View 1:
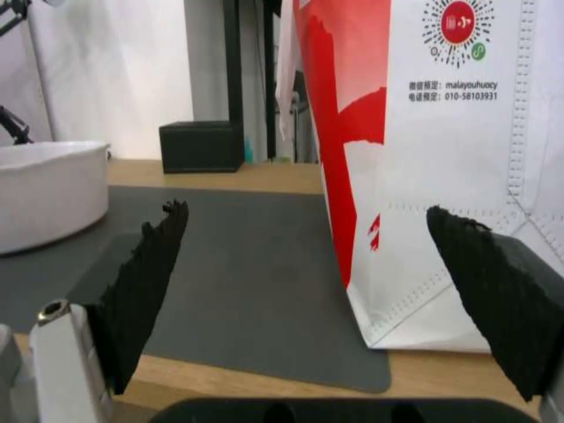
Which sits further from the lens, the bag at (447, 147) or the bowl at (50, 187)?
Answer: bowl
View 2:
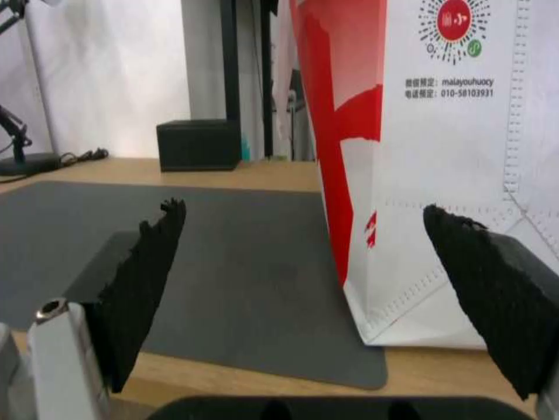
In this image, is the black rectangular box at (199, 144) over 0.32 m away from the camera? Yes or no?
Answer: yes
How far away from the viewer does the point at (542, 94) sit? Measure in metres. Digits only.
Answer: 0.193
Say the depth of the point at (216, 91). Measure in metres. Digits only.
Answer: 1.033
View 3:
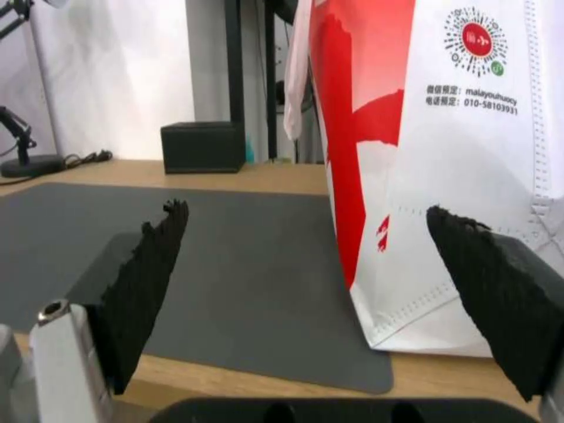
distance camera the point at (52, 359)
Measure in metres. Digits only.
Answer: 0.060
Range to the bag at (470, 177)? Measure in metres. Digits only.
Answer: 0.206
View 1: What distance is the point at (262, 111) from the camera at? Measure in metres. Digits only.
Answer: 1.500
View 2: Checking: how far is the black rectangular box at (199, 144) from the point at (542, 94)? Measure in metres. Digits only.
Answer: 0.682
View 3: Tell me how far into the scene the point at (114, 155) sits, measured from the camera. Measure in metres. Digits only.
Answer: 0.967
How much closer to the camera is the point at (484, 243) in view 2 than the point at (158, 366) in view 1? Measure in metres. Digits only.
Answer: 0.154
